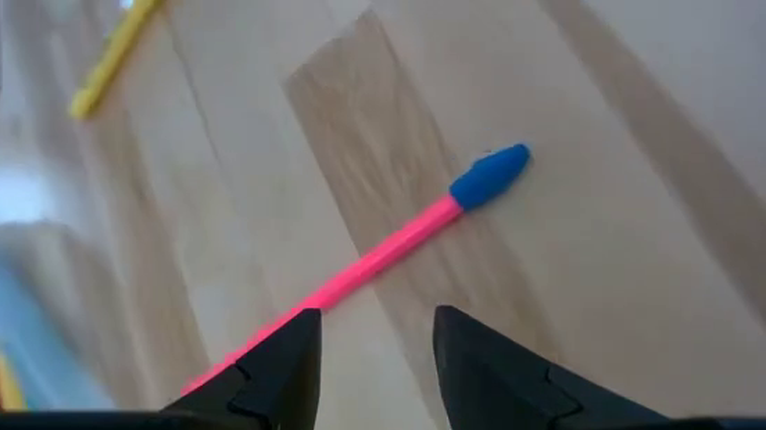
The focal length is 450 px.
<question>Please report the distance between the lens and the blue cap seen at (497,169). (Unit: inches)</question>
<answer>5.3 in</answer>
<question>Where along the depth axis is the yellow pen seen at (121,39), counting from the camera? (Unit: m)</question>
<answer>0.234 m</answer>
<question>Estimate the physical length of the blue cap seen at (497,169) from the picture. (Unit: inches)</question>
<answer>1.0 in</answer>
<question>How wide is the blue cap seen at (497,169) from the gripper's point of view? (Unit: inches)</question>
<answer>0.5 in</answer>
